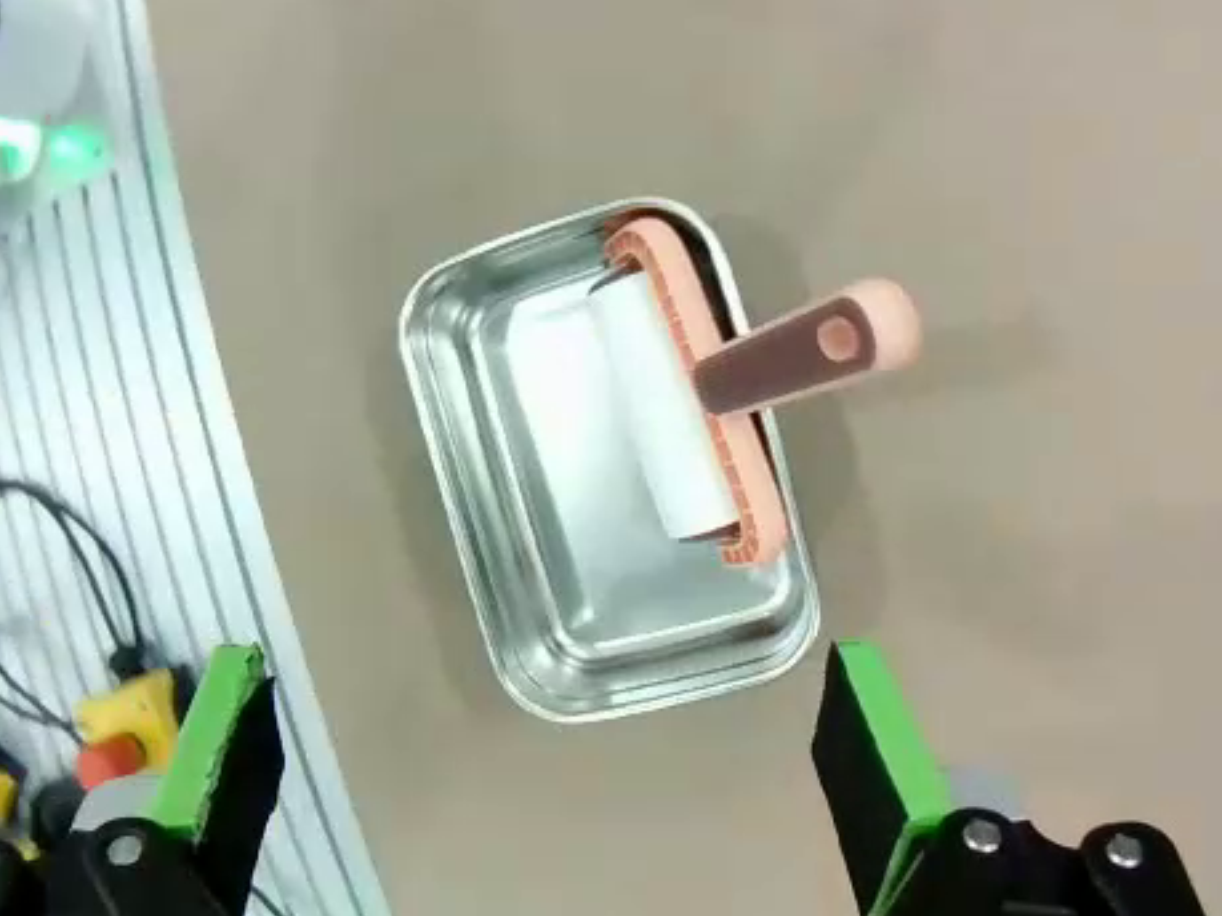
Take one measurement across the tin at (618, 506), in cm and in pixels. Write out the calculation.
True size ≈ 18.5 cm
Edges: (543, 227), (673, 705)
Size in pixels = √((673 - 543)² + (705 - 227)²) = 495 px
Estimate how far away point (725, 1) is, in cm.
38.4
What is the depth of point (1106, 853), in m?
0.09
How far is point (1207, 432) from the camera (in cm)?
34.6
